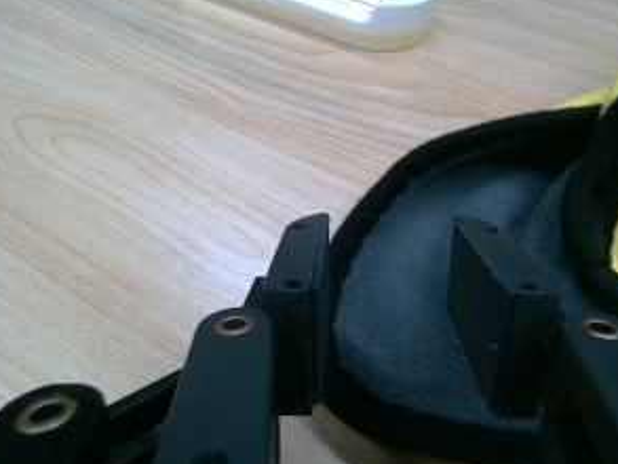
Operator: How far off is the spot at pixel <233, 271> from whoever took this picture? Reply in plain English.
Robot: That's 6.0 inches.
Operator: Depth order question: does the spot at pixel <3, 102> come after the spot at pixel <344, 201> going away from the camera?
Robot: Yes.
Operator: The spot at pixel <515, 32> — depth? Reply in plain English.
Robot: Somewhere near 10.7 inches.
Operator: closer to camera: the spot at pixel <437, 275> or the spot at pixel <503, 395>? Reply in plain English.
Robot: Pretty sure it's the spot at pixel <503, 395>.
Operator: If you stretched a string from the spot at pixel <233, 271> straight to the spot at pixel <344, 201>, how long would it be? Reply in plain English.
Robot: Looks like 2.0 inches.
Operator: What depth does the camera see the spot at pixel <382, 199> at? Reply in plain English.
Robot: The spot at pixel <382, 199> sits about 6.3 inches away.
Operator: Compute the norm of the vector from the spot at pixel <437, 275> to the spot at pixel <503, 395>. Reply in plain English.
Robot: Somewhere around 2.4 inches.
